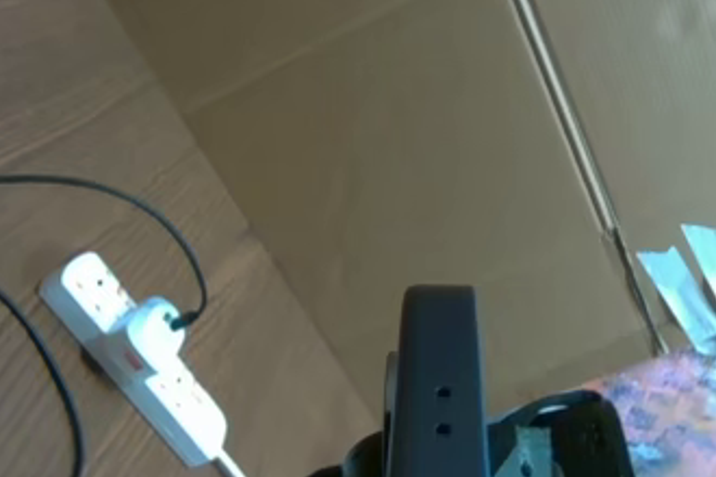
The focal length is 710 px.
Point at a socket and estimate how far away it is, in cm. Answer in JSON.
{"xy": [118, 326], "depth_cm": 55.5}
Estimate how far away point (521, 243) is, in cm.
96.6
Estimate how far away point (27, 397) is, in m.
0.488
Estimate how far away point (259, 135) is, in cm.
89.1
